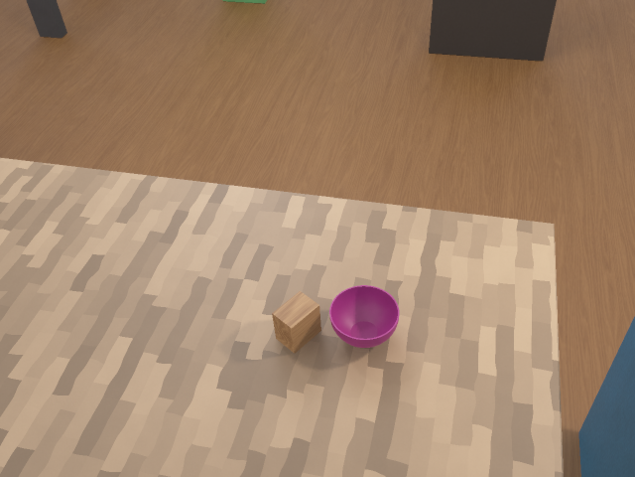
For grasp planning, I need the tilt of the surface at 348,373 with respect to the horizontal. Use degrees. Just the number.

0

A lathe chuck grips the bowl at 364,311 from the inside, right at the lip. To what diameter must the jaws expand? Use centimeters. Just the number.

8.6

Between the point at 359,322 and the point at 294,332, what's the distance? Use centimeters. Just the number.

10.4

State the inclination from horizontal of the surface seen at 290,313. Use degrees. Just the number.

0

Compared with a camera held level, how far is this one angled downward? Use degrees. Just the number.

44

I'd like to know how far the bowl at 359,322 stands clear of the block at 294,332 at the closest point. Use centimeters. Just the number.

1.3

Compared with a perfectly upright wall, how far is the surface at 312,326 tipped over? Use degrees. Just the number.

0

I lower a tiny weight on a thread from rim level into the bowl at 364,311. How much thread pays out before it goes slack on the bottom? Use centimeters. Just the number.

4.3

